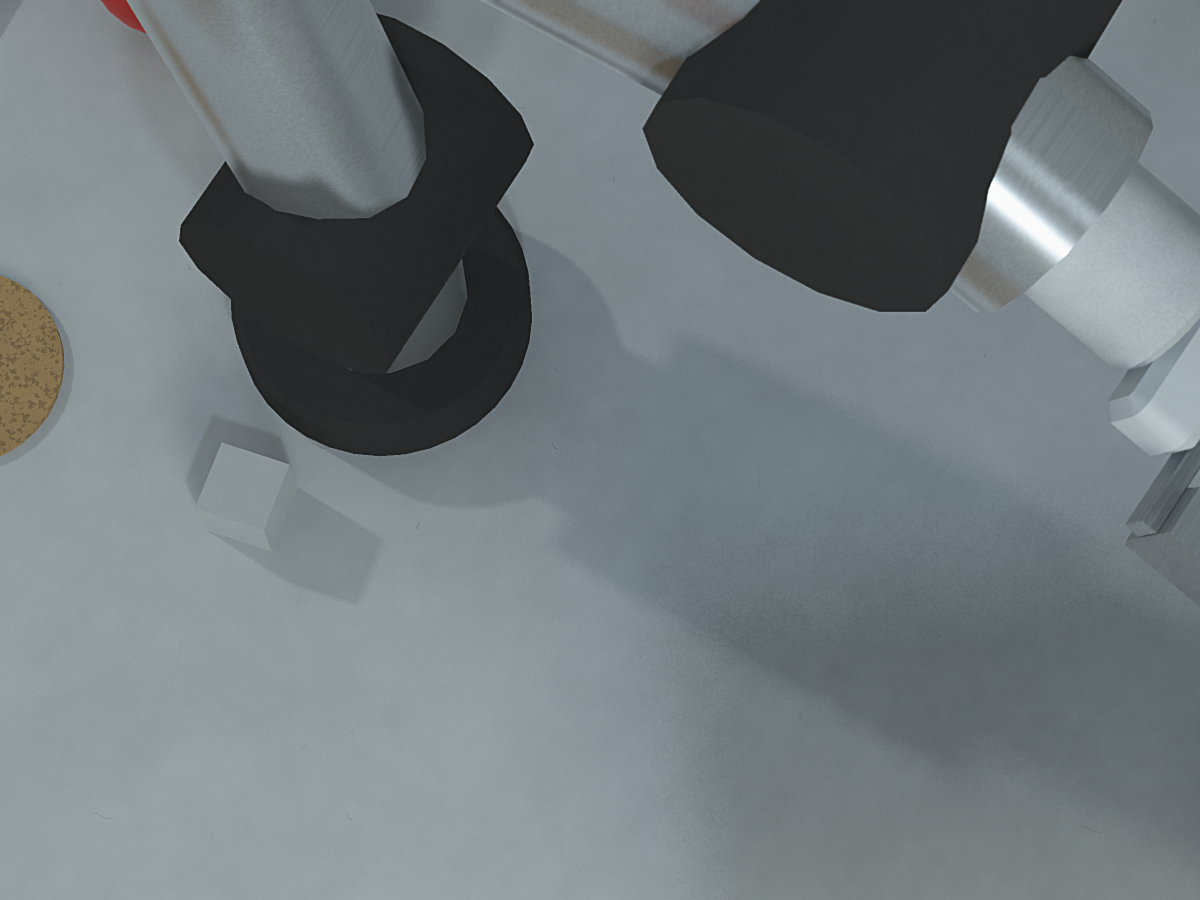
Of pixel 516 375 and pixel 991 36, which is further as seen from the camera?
pixel 516 375

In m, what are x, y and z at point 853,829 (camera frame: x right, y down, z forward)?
(0.108, 0.161, 1.193)

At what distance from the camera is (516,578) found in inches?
48.44

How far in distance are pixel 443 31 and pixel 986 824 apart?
0.45 metres

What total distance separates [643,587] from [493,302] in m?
0.14

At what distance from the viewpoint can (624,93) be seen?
1306 millimetres

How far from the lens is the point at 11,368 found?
1.26m

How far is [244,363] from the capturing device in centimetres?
126.5

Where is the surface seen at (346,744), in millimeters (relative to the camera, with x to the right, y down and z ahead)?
(-109, 127, 1207)

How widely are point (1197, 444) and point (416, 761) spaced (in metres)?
0.47

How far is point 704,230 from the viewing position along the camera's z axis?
1283 mm

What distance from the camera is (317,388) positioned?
1223mm

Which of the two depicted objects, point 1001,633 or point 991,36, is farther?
point 1001,633

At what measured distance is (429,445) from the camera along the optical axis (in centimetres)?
124.2

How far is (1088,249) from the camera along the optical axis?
813 mm

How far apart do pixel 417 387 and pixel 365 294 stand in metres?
0.14

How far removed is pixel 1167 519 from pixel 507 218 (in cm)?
52.0

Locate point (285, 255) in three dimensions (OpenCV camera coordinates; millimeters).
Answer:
(-120, -75, 1076)

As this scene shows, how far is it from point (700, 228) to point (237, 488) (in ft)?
0.80

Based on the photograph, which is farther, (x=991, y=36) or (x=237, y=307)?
(x=237, y=307)

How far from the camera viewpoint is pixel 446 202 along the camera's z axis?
110.6cm
